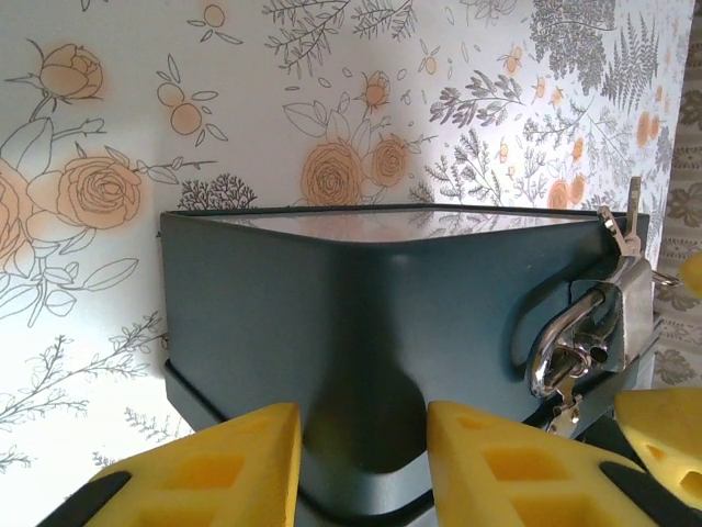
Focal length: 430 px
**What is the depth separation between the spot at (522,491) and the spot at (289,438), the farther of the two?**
About 2.3 cm.

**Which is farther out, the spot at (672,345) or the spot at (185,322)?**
The spot at (672,345).

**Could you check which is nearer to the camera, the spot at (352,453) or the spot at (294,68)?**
The spot at (352,453).

